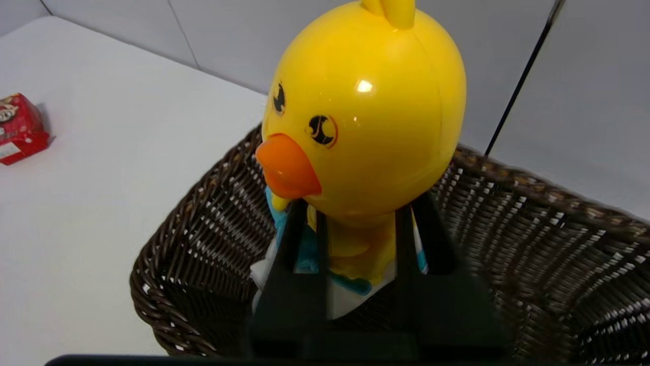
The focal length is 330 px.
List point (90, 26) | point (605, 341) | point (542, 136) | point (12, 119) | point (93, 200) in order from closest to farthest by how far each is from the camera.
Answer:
point (605, 341) < point (542, 136) < point (93, 200) < point (12, 119) < point (90, 26)

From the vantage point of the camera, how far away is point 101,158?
40.5cm

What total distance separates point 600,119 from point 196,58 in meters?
0.49

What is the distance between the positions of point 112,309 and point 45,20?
0.65 meters

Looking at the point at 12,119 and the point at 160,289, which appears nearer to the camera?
the point at 160,289

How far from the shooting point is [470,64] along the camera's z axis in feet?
0.91

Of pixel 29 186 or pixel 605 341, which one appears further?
pixel 29 186

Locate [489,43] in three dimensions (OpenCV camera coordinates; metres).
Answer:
(0.126, -0.112, 0.257)

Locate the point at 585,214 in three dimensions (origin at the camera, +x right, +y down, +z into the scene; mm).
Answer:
(181, 19, 229)

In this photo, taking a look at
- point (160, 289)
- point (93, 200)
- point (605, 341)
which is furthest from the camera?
point (93, 200)

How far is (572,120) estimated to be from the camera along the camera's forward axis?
266 mm

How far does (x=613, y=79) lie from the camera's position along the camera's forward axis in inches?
9.08

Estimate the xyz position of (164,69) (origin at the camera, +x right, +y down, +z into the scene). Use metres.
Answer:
(-0.256, -0.185, 0.517)

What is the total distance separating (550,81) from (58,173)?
519 millimetres

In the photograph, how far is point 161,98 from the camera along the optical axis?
1.551ft

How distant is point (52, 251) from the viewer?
330 mm

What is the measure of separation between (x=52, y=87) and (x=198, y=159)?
309 mm

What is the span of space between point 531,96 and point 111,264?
409mm

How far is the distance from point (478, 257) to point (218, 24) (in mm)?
400

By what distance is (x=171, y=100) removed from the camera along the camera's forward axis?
0.47 meters

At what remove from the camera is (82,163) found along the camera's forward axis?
40.1cm

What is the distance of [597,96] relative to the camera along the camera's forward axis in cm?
24.3

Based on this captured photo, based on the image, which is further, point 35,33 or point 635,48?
point 35,33
